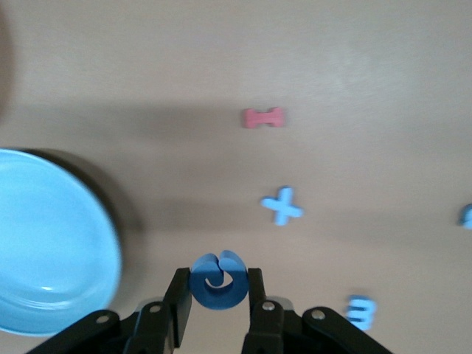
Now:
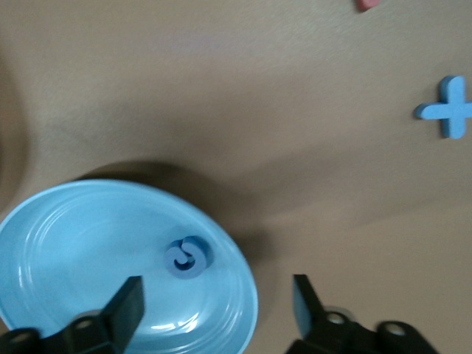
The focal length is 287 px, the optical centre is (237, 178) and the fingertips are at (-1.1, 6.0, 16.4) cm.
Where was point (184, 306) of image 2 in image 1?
[60, 272]
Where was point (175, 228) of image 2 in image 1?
[80, 211]
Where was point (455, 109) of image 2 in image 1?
[283, 206]
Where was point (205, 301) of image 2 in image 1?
[80, 272]
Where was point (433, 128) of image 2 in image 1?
[268, 214]
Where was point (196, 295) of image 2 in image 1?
[73, 267]
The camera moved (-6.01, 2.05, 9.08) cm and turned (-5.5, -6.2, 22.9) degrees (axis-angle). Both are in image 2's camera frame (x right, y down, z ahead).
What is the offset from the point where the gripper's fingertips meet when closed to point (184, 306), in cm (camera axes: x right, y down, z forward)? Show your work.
Same point in image 1: (60, 272)
Lens distortion: small
Without the rotation = (60, 272) rotated by (5.5, 6.2, -22.9) degrees = (145, 289)
Disparity in x = 145 − 184 = -39 px
Pixels from centre = 145 − 237 = -92 px
Depth = (focal length × move right − pixels from centre × move ahead) ÷ disparity = (287 × (-6.01) − (-92) × 9.08) ÷ (-39) = (-1724.87 − (-835.36)) ÷ (-39) = -889.51 ÷ (-39) = 22.8 cm
Right of the camera ≈ -4.3 cm
Down from the camera ≈ 10.3 cm
From the fingertips = (right, down, depth) − fingertips = (-4.3, 10.3, 22.8) − (-1.1, 6.0, 16.4) = (-3.2, 4.3, 6.4) cm
Would the fingertips close on that exact spot? no
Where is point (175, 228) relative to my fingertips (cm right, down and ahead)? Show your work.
Same point in image 1: (80, 211)
Lens distortion: small
Without the rotation = (80, 211) rotated by (5.5, 6.2, -22.9) degrees = (137, 232)
Disparity in x = 137 − 175 = -38 px
Pixels from centre = 137 − 237 = -100 px
Depth = (focal length × move right − pixels from centre × move ahead) ÷ disparity = (287 × (-6.01) − (-100) × 9.08) ÷ (-38) = (-1724.87 − (-908)) ÷ (-38) = -816.87 ÷ (-38) = 21.5 cm
Right of the camera = (x − centre x) × depth ÷ focal length = (175 − 237) × 21.5 ÷ 287 = -4.6 cm
Down from the camera = (y − centre y) × depth ÷ focal length = (228 − 178) × 21.5 ÷ 287 = 3.7 cm
From the fingertips = (right, down, depth) − fingertips = (-4.6, 3.7, 21.5) − (-1.1, 6.0, 16.4) = (-3.5, -2.3, 5.1) cm
Would the fingertips close on that exact spot? no
